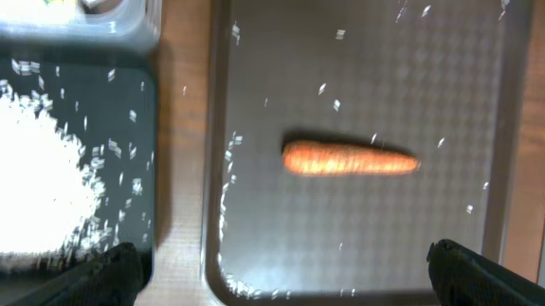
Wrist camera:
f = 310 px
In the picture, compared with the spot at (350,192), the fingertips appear lower.
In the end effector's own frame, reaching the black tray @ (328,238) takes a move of 1.7 inches right, 5.2 inches down and 6.1 inches forward.
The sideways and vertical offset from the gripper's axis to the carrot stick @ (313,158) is 1.0 inches right and 2.1 inches down.
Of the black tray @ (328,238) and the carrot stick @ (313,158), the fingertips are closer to the carrot stick.
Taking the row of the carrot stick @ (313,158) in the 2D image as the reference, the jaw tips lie below it.
